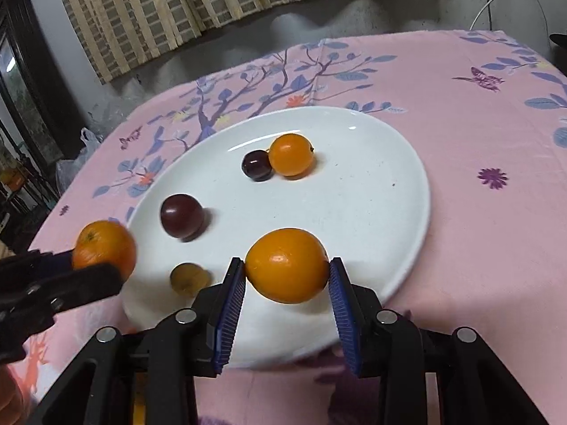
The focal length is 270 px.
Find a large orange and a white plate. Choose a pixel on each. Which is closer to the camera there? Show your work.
Large orange: at (286, 263), depth ≈ 11.0 cm
White plate: at (363, 201), depth ≈ 20.4 cm
Compare the depths: 11.0 < 20.4
Answer: large orange
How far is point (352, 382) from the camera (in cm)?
12.1
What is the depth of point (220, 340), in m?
0.072
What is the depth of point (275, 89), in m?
0.397
